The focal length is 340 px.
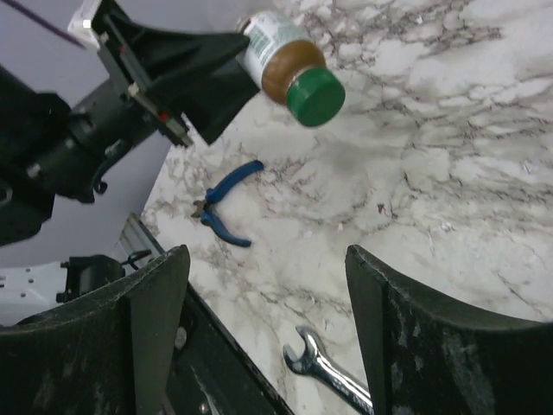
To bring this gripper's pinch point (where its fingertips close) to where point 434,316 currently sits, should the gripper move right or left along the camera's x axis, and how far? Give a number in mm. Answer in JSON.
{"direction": "right", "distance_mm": 39}

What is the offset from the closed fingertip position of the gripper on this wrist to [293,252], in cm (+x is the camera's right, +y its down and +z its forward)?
(2.1, 2.8, 22.5)

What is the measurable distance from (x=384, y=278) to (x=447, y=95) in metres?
0.256

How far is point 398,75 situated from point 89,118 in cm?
28.7

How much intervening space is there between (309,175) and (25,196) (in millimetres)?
271

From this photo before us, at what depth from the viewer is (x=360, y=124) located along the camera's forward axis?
1.167ft

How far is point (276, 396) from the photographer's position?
0.337 metres

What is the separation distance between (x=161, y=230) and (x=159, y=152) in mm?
205

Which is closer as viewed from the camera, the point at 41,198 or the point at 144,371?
the point at 144,371

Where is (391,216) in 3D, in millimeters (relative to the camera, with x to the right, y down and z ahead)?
(100, 6, 301)

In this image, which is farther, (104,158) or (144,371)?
(104,158)

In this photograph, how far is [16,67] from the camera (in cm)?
55.7

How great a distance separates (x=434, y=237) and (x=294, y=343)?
171 mm

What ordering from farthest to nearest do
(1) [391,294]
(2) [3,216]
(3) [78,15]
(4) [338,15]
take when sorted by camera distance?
(4) [338,15]
(3) [78,15]
(2) [3,216]
(1) [391,294]

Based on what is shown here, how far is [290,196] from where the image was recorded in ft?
1.316

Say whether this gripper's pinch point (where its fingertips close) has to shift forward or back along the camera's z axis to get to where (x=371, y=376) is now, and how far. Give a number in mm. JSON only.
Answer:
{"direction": "back", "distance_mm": 39}

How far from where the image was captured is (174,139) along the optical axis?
287 mm

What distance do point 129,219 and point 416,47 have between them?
0.651 metres

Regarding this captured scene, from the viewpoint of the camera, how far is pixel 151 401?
0.349 ft

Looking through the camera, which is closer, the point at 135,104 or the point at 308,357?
the point at 135,104

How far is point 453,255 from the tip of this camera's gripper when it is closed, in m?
0.175

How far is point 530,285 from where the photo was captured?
217mm

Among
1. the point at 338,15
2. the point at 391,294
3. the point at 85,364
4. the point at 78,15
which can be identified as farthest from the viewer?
the point at 338,15

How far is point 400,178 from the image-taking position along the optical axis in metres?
0.305

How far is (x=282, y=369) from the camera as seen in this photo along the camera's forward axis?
1.116 feet

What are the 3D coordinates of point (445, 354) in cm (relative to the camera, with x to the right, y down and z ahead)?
(3.0, 2.6, 6.1)

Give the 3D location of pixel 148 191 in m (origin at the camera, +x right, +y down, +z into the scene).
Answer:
(-0.293, -0.041, 0.756)
